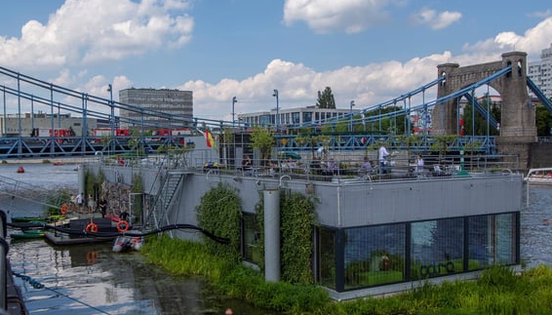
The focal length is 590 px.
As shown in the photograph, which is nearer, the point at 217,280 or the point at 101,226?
the point at 217,280

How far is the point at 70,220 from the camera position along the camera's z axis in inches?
1245

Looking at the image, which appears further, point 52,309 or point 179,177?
point 179,177

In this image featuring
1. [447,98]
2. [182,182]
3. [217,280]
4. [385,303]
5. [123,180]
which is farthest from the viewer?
[447,98]

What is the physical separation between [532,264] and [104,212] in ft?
78.8

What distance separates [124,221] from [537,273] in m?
18.0

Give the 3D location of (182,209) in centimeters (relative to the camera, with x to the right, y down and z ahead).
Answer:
(-406, 225, 2550)

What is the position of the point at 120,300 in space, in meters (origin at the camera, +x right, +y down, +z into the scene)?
(-4.98, 4.59, 18.60)

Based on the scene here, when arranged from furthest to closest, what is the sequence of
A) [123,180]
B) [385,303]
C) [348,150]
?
1. [348,150]
2. [123,180]
3. [385,303]

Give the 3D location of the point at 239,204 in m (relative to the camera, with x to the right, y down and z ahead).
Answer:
(-1.30, 1.66, 20.80)

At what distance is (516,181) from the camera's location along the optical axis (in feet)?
68.6

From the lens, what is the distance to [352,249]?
56.1 feet

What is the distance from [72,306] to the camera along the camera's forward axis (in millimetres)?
17781

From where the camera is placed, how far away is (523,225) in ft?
120

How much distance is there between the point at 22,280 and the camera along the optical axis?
21.0 meters

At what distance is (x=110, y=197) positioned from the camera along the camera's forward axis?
1415 inches

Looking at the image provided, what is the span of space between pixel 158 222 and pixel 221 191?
6.39 metres

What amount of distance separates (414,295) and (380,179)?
3677mm

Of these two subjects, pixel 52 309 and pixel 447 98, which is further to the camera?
pixel 447 98

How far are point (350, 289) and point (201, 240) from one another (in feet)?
27.0

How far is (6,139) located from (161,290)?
105 feet

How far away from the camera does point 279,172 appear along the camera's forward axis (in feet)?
66.3

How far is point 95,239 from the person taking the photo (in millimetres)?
28302
